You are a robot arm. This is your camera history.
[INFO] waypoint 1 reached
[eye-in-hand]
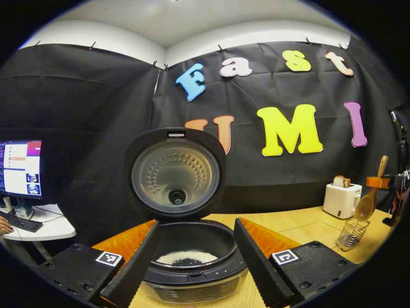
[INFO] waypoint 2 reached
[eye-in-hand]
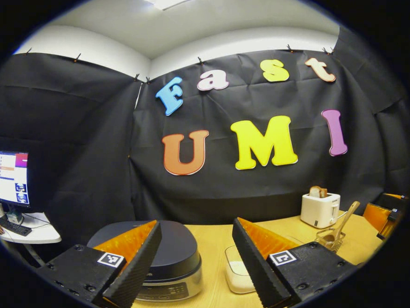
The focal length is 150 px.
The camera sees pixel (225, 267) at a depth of 318 mm.
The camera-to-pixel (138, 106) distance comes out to 1053 mm.
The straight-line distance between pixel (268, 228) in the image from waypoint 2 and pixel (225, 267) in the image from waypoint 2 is 345 mm.
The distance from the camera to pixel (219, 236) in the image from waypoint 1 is 279 mm.
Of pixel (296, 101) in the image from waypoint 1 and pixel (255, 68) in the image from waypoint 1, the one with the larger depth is pixel (255, 68) in the image from waypoint 1.
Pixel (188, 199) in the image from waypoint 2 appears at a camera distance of 770 mm.
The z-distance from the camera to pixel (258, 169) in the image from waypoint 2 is 698 mm.
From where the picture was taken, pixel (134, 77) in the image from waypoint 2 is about 1045 mm away.
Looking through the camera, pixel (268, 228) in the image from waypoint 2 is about 569 mm away.
